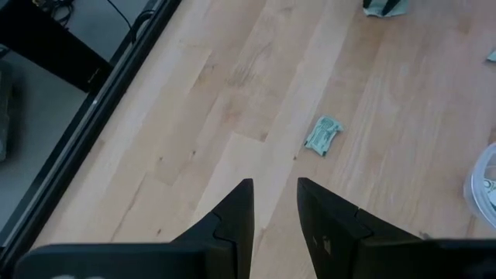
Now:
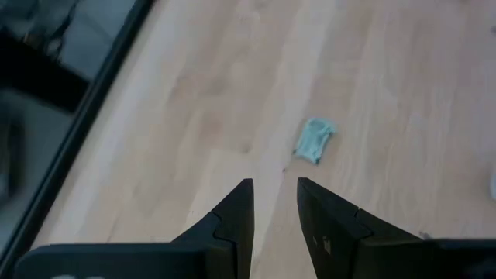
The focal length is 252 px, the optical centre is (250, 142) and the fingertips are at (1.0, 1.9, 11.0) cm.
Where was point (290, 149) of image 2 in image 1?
[301, 141]
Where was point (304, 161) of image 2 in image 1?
[313, 152]
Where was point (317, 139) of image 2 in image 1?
[326, 134]
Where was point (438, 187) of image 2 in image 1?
[422, 188]
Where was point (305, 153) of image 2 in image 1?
[315, 146]
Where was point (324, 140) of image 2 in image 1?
[332, 136]
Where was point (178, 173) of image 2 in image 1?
[198, 153]
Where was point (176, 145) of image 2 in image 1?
[198, 128]
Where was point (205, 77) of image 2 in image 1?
[230, 69]
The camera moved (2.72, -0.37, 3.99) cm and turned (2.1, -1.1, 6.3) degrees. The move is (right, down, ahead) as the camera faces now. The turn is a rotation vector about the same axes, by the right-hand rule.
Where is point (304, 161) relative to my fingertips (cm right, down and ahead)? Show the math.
Same point in image 1: (313, 152)
Lens distortion: small
Corrected for the turn = (313, 152) rotated by (-2.1, 1.1, -6.3) degrees = (319, 154)
Disparity in x = 319 - 304 = 15 px
Pixels from centre = 319 - 250 = 69 px
Depth = (focal length * move right - pixels from centre * move ahead) / disparity = (252 * 2.72 - 69 * 3.99) / 15 = (685.44 - 275.31) / 15 = 410.13 / 15 = 27.3 cm
Right of the camera = (x - centre x) * depth / focal length = (304 - 250) * 27.3 / 252 = 5.9 cm
Down from the camera = (y - centre y) * depth / focal length = (161 - 142) * 27.3 / 252 = 2.1 cm
Offset = (right, down, depth) - fingertips = (5.9, 2.1, 27.3) - (1.0, 1.9, 11.0) = (4.9, 0.2, 16.3) cm
Would the fingertips close on that exact spot? no
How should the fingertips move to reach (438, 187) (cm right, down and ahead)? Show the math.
Same point in image 1: (422, 188)
Lens distortion: small, but the point shifts too little to triangulate reliably
Estimated depth ≈ 22.6 cm
Right of the camera ≈ 17.1 cm
Down from the camera ≈ 4.1 cm
Offset = (right, down, depth) - fingertips = (17.1, 4.1, 22.6) - (1.0, 1.9, 11.0) = (16.1, 2.2, 11.6) cm
Would the fingertips close on that exact spot? no
